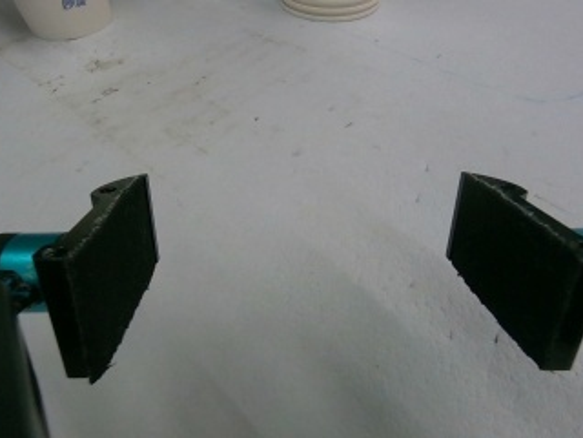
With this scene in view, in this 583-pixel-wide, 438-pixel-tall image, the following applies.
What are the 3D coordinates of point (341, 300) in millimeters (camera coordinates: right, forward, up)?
(16, 129, -26)

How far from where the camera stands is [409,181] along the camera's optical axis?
16.5cm

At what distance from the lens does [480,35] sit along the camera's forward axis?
0.249 m

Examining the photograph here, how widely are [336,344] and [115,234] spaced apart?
71mm

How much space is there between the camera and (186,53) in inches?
9.14

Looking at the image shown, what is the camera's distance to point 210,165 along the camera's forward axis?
170 mm

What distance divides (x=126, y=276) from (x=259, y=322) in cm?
4.9

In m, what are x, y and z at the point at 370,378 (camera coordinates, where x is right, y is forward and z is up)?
(0.022, 0.113, -0.045)

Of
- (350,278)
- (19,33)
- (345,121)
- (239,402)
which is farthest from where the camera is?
(19,33)

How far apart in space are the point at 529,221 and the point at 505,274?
14 mm

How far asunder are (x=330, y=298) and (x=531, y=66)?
0.190 meters

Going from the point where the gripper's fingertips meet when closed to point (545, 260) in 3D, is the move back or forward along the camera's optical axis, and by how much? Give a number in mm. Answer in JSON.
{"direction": "back", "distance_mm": 37}

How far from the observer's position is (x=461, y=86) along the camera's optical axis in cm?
21.2

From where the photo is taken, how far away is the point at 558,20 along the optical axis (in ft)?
0.863

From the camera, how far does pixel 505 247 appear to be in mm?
87

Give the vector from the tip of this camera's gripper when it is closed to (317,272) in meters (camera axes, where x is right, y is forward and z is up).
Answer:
(0.006, 0.023, -0.012)

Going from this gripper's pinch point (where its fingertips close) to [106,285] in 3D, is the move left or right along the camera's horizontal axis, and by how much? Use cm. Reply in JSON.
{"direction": "left", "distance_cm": 4.0}

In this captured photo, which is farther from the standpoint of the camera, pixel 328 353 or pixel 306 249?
pixel 306 249

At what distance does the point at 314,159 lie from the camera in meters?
0.173

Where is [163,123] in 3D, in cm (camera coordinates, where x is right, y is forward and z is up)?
(-6.2, 18.8, 4.6)

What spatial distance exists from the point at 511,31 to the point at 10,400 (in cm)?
30.2

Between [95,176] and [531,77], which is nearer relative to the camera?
[95,176]

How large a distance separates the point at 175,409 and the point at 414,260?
0.090 m

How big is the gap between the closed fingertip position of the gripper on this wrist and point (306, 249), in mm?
29

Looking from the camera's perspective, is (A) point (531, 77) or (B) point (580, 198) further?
(A) point (531, 77)

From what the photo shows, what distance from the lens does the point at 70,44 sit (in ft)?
0.789

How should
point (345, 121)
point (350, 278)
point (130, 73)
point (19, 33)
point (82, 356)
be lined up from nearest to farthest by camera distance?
point (82, 356) → point (350, 278) → point (345, 121) → point (130, 73) → point (19, 33)
